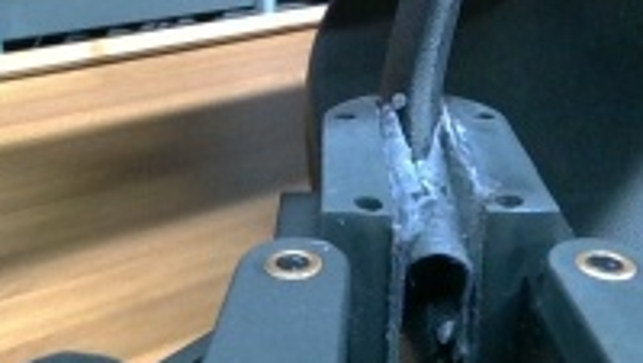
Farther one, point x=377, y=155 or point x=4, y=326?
point x=4, y=326
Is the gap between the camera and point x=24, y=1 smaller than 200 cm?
yes
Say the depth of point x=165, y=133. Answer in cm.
28.9 cm
